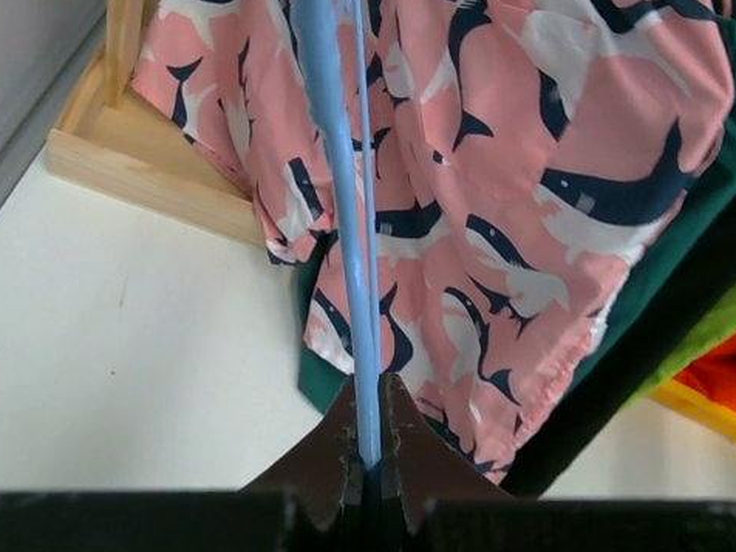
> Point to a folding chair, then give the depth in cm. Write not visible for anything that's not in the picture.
not visible
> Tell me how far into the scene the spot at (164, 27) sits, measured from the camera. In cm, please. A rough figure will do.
62
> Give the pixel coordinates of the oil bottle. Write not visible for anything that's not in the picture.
not visible
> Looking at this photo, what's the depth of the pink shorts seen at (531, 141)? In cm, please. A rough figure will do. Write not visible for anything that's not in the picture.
39
